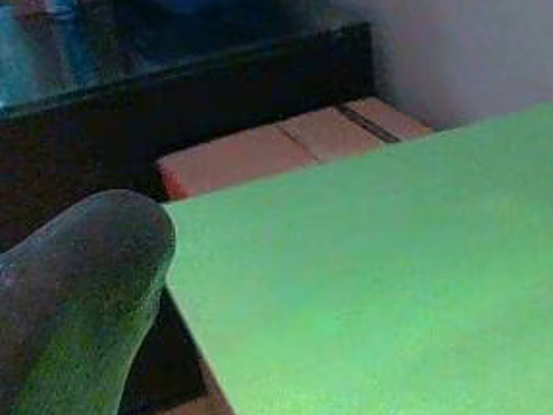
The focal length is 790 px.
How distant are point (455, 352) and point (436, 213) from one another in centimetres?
15.2

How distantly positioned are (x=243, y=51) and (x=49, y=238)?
34.11 inches

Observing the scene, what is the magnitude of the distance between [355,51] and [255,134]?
170 mm

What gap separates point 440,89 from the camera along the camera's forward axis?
0.90 meters

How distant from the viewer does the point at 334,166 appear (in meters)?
0.66

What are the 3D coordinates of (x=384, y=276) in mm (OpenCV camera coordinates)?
(72, 46, 517)

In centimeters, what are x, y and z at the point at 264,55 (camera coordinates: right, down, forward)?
(-1.3, -18.1, 93.6)

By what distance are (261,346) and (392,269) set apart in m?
0.11

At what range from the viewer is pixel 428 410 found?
41.3 cm

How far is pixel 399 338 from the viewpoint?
46.3cm

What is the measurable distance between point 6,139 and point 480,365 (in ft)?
1.99

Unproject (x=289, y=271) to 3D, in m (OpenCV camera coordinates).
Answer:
(0.010, 0.043, 0.530)

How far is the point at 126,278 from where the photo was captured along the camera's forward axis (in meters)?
0.09

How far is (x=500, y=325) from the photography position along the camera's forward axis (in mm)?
464

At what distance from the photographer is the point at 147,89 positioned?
89.3 centimetres

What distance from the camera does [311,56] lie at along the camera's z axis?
0.96 metres

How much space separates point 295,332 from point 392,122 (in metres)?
0.51

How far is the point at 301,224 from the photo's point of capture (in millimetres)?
579
